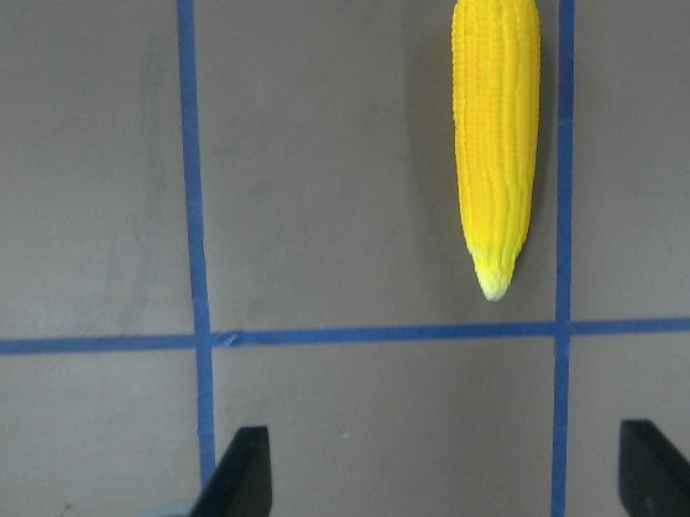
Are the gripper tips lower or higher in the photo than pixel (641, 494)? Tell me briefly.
In the photo, the gripper tips appear higher than pixel (641, 494).
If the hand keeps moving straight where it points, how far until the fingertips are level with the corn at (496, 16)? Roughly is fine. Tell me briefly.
Around 17 cm to go.
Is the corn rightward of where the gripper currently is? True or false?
true
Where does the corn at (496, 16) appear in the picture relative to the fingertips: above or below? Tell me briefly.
The corn at (496, 16) appears above the fingertips in the picture.
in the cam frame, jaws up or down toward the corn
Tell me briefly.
Up, in the image.
